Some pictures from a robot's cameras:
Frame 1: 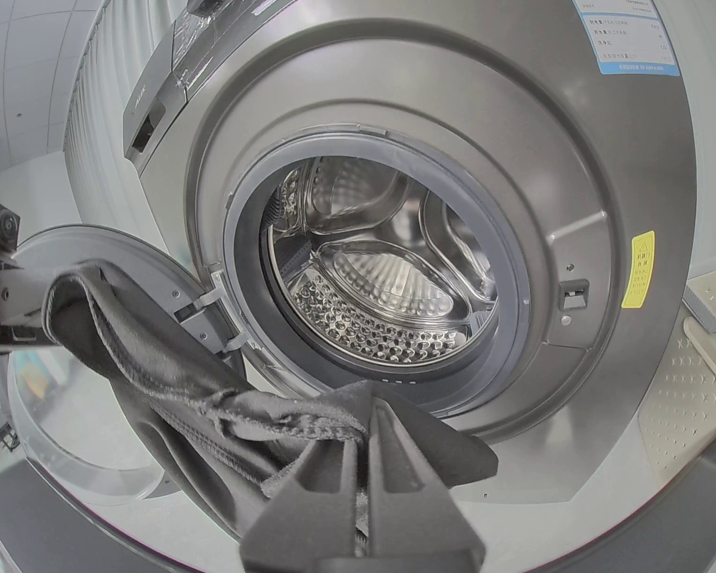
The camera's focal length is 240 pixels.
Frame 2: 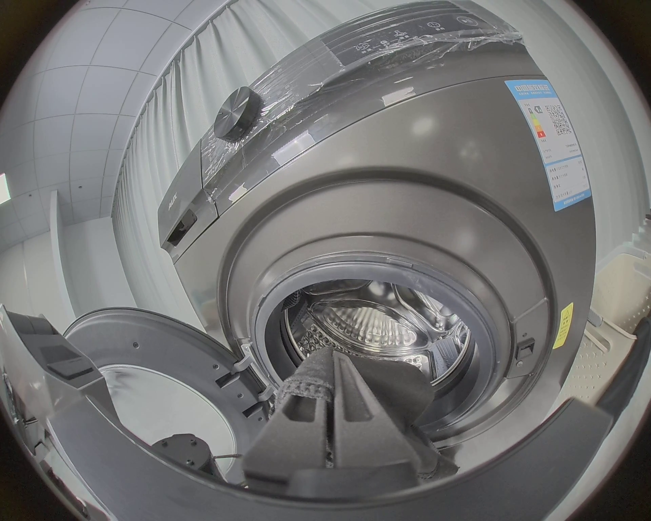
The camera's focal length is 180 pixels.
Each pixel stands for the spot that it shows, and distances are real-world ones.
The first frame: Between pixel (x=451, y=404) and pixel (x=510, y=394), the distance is 6 centimetres.
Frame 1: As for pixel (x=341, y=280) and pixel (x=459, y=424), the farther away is pixel (x=341, y=280).
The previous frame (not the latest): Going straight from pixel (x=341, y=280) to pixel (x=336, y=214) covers 16 centimetres.
